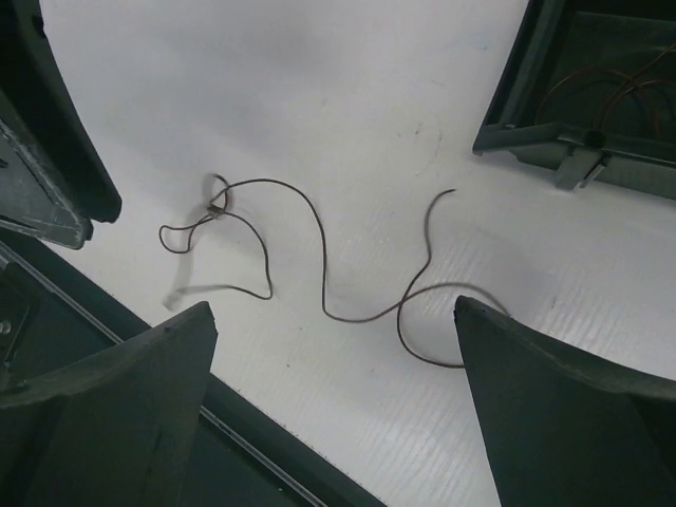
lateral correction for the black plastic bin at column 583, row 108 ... right
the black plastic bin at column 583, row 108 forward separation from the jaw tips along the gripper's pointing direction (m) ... 0.15
